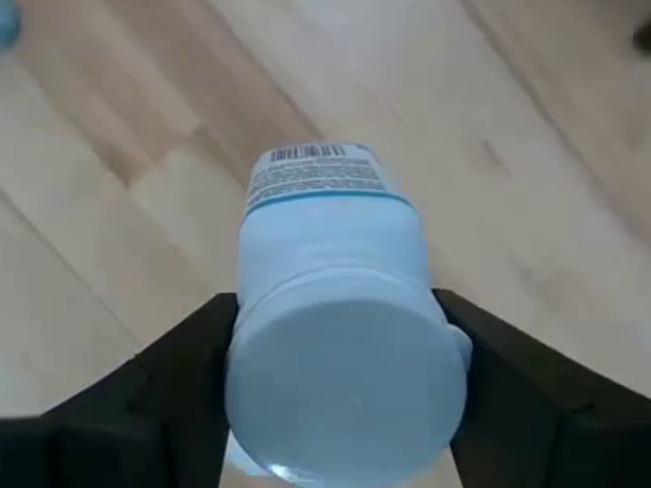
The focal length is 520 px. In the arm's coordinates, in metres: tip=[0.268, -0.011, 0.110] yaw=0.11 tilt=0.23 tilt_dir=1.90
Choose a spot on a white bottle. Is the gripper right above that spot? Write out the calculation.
White bottle: at (348, 351)
Spot straight below the gripper: (329, 315)
Offset right in the image ≈ 0.002 m
Offset up in the image ≈ 0.005 m, ignoring height (the point only appears below the landing spot because of the viewpoint)
Image right, in the arm's axes = (cos(yaw), sin(yaw)) = (cos(0.11), sin(0.11)) = (0.994, 0.110)
Image up, in the arm's axes = (-sin(yaw), cos(yaw)) = (-0.110, 0.994)
Move = offset right × image right + offset up × image up = 0.002 × (0.994, 0.110) + 0.005 × (-0.110, 0.994) = (0.001, 0.005) m
New position = tip + move = (0.268, -0.011) + (0.001, 0.005) = (0.269, -0.006) m
Length of the move = √(0.001² + 0.005²) = 0.005 m
Lined up (within 0.02 m)? 0.005 < 0.02, so yes
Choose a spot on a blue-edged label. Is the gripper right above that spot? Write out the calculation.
Blue-edged label: at (310, 169)
Spot straight below the gripper: (329, 315)
Offset right in the image ≈ -0.004 m
Offset up in the image ≈ 0.030 m
Image right, in the arm's axes = (cos(yaw), sin(yaw)) = (cos(0.11), sin(0.11)) = (0.994, 0.110)
Image up, in the arm's axes = (-sin(yaw), cos(yaw)) = (-0.110, 0.994)
Move = offset right × image right + offset up × image up = -0.004 × (0.994, 0.110) + 0.030 × (-0.110, 0.994) = (-0.007, 0.029) m
New position = tip + move = (0.268, -0.011) + (-0.007, 0.029) = (0.261, 0.018) m
Length of the move = √((-0.007)² + 0.029²) = 0.030 m
Lined up (within 0.02 m)? 0.030 ≥ 0.02, so no
